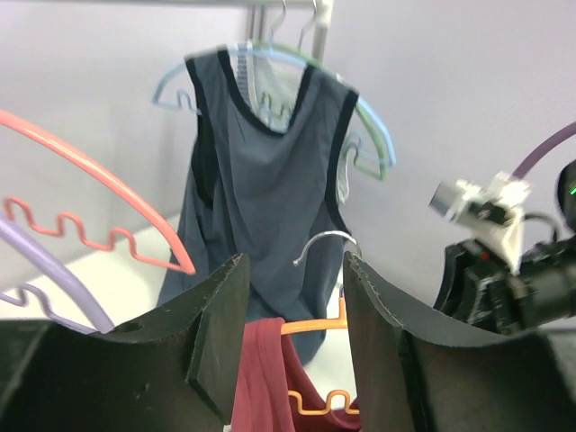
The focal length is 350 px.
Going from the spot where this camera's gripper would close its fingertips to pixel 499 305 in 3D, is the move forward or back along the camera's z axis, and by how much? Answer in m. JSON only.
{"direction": "forward", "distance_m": 0.108}

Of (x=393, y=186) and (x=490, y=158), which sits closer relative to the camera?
(x=490, y=158)

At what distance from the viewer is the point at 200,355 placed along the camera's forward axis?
0.256 feet

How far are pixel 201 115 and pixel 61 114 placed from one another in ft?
0.84

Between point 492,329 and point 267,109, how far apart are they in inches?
16.62

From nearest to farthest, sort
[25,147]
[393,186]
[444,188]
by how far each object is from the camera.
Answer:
[444,188] → [25,147] → [393,186]

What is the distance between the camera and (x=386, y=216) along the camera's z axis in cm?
79.5

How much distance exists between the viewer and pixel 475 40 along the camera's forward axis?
589 millimetres

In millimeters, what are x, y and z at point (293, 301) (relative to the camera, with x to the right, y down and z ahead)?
(2, 153, 630)

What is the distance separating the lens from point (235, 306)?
117 millimetres

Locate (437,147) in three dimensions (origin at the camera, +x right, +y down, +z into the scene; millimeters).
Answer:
(282, -135, 680)

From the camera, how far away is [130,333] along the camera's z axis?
67 millimetres

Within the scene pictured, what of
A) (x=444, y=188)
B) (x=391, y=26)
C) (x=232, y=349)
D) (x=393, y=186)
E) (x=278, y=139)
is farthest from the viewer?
(x=393, y=186)

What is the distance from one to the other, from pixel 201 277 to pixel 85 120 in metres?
0.36

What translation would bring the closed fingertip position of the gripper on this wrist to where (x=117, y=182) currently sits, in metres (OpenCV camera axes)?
(-0.137, -0.046, 0.122)

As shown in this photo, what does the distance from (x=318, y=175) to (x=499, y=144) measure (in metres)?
0.35

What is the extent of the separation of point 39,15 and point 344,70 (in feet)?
1.74

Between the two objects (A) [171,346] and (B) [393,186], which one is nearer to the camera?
(A) [171,346]

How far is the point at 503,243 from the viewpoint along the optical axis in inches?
9.93

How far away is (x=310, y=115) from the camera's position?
0.50 metres

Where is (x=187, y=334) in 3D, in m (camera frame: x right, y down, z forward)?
(-0.021, 0.024, 0.070)

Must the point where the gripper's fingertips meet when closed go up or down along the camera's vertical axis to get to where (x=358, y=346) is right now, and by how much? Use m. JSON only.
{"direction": "down", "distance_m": 0.023}

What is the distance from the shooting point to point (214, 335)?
90mm

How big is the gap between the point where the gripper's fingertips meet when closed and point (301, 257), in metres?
0.45

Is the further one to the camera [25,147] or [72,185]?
[72,185]

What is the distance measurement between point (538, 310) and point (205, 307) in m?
0.27

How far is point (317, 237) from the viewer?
0.57 metres
